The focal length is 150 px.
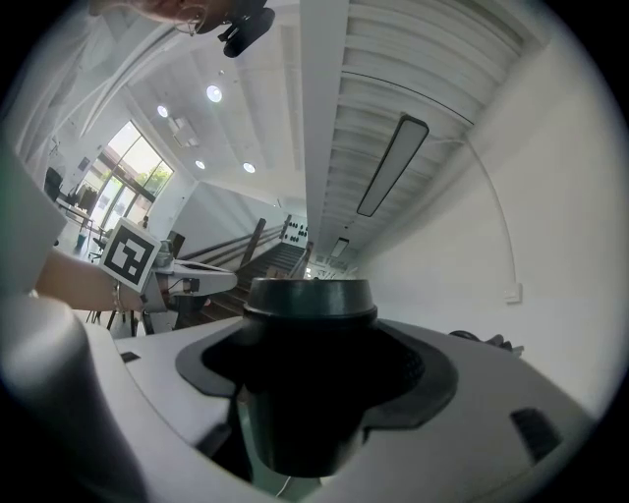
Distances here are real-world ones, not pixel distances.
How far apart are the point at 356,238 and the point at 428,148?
95.58 inches

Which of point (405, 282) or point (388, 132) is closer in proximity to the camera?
point (388, 132)

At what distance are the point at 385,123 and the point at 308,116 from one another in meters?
0.69

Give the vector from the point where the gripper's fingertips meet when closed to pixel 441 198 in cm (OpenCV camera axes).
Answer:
(125.1, -52.2, 100.5)

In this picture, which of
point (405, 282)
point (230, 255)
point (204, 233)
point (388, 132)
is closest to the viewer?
point (388, 132)

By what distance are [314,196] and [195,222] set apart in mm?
1817

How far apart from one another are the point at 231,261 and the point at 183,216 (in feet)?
5.24

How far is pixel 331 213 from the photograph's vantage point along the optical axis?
270.7cm

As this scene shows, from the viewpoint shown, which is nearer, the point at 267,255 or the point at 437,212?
the point at 437,212

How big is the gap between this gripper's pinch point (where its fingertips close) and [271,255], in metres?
4.88

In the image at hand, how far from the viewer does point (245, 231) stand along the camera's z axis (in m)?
3.47

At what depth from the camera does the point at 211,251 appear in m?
2.33

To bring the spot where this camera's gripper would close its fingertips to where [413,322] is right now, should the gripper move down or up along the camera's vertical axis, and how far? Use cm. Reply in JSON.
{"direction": "down", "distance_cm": 61.4}

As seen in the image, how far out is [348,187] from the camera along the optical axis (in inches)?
76.40

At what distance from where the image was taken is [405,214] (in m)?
1.86

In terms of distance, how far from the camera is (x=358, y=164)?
1545 millimetres

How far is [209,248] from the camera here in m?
2.25

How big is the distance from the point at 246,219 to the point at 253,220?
397 millimetres

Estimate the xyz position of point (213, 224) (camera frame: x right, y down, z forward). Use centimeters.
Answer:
(-167.9, -40.4, 227.1)

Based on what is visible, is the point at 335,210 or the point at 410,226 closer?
the point at 410,226

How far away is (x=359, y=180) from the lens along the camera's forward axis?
1.76 meters

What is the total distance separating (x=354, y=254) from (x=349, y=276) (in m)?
0.75

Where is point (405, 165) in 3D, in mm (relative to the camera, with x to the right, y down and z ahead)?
(748, -658, 980)

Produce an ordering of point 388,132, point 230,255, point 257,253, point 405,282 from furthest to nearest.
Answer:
point 257,253
point 230,255
point 405,282
point 388,132

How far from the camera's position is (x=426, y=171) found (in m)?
1.27

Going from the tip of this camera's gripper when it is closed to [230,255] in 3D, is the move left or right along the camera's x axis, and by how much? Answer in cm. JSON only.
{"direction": "left", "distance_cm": 171.2}

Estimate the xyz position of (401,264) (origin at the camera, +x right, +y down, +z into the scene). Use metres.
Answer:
(1.103, 0.206, 1.653)
